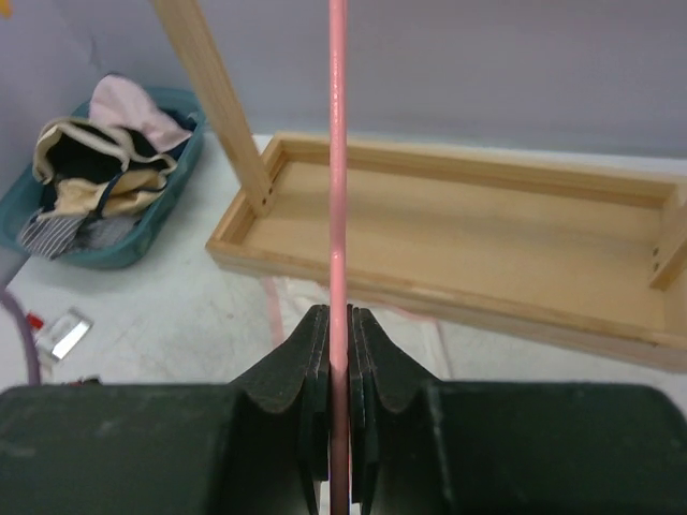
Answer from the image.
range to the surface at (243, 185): 58.3 centimetres
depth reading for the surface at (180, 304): 57.8 centimetres
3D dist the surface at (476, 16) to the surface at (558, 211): 27.4 centimetres
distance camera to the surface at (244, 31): 64.7 centimetres
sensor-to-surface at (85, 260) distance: 56.3 centimetres
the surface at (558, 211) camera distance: 55.5 centimetres
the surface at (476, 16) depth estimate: 53.4 centimetres
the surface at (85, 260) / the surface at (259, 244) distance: 23.2 centimetres
